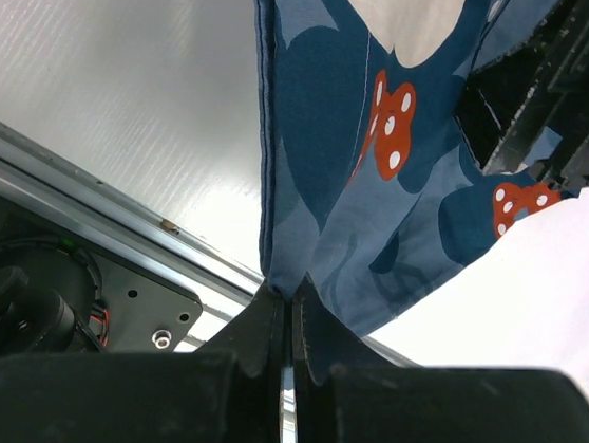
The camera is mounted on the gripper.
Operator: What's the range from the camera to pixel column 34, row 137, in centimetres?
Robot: Close to 22.1 centimetres.
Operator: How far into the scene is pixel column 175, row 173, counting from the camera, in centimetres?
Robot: 25.2 centimetres or so.
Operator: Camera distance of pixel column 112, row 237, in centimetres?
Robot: I'd say 25.5 centimetres.
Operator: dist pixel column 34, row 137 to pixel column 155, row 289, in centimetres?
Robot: Best guess: 11.7 centimetres.
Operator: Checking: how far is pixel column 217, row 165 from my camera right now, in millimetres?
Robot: Approximately 258 millimetres.
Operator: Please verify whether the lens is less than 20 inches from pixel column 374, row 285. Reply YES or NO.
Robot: YES.
